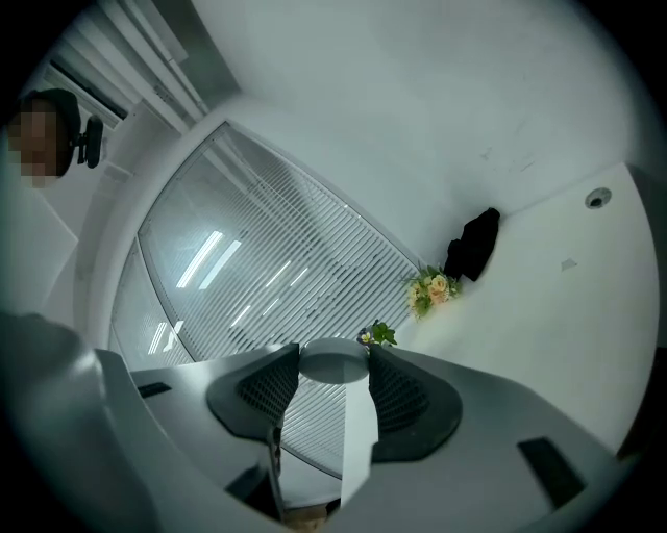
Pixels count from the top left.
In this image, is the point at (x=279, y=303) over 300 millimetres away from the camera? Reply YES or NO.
YES

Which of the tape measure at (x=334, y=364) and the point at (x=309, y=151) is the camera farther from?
the point at (x=309, y=151)

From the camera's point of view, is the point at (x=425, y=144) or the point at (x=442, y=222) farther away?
the point at (x=442, y=222)

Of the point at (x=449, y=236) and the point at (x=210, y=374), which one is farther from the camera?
the point at (x=449, y=236)

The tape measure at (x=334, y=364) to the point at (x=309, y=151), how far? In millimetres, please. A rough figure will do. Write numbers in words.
eight hundred nineteen millimetres

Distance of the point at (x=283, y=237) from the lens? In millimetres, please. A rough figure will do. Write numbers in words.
six hundred fifty-seven millimetres

